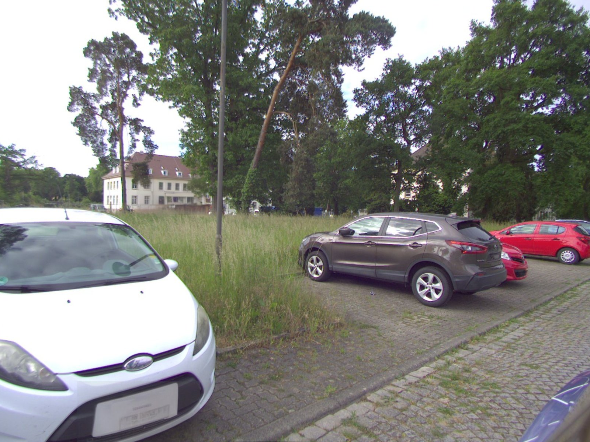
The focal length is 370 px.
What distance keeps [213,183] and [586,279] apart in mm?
27628

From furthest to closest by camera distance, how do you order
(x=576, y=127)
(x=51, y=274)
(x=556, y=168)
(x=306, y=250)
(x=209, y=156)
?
(x=556, y=168)
(x=576, y=127)
(x=209, y=156)
(x=306, y=250)
(x=51, y=274)

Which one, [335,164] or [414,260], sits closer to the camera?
[414,260]

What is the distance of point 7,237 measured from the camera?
11.3 ft

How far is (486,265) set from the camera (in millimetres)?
6425

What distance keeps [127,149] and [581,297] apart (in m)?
45.3

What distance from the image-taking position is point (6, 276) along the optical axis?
344 centimetres

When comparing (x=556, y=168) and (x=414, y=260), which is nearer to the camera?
(x=414, y=260)

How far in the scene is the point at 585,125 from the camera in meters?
37.8

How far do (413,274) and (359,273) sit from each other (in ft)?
3.86

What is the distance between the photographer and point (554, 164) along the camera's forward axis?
4208 cm

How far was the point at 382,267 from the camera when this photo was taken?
7.24 meters

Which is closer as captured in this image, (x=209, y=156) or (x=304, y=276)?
(x=304, y=276)

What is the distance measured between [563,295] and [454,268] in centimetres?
334

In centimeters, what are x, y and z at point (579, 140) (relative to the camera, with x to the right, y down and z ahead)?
(2760, -756, 3756)

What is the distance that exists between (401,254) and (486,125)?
42512 mm

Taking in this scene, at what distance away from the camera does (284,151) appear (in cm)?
3013

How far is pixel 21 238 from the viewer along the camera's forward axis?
353cm

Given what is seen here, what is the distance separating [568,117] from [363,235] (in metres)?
49.3

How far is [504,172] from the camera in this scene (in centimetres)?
4063

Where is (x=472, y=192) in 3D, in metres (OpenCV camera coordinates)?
(20.29, -3.13, 43.61)

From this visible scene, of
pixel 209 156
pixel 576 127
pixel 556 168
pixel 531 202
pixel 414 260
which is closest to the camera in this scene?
pixel 414 260

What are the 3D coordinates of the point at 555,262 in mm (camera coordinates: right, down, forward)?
(9142, 1389, 13619)
